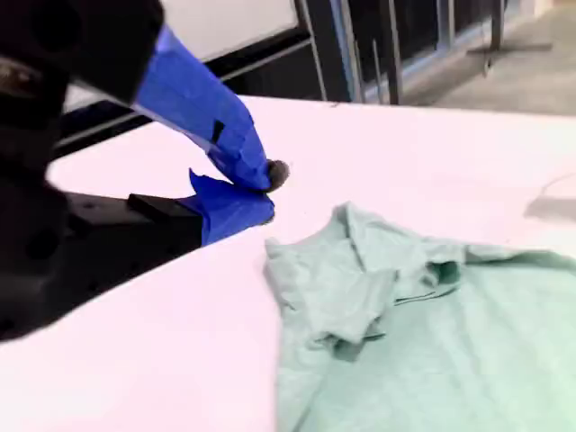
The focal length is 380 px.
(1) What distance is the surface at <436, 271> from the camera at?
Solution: Approximately 0.260 metres.
